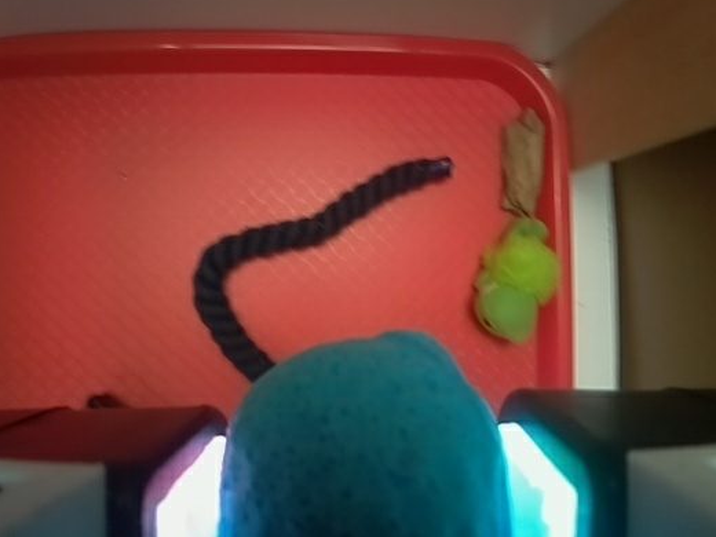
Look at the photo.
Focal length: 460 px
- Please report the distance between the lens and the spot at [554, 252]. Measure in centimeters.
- approximately 26.8 cm
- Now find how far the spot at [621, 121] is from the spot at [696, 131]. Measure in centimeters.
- approximately 4.7 cm
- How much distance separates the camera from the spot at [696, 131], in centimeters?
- approximately 19.7 cm
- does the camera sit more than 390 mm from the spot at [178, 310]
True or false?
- false
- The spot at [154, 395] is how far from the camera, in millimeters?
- approximately 251 mm
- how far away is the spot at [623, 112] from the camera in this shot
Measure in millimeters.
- approximately 238 mm
